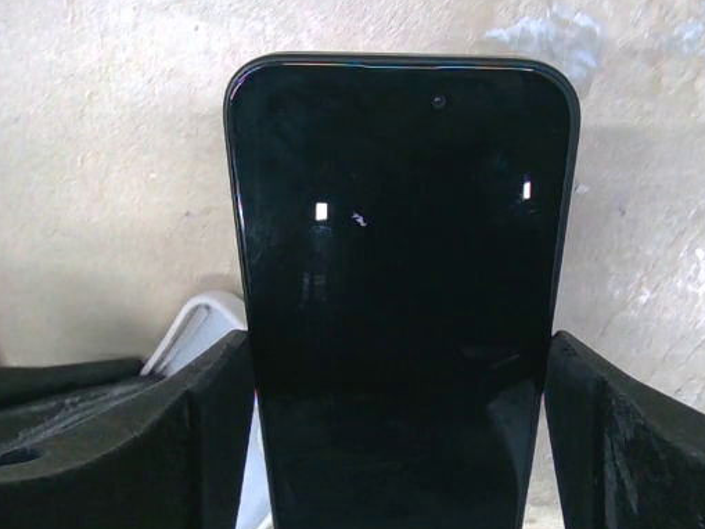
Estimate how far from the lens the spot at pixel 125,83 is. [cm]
21.1
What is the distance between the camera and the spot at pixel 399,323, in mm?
137
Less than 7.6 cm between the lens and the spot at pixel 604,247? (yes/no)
no
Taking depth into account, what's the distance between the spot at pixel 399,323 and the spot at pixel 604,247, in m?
0.085
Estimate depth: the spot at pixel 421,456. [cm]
15.2
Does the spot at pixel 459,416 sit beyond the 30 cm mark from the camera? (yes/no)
no
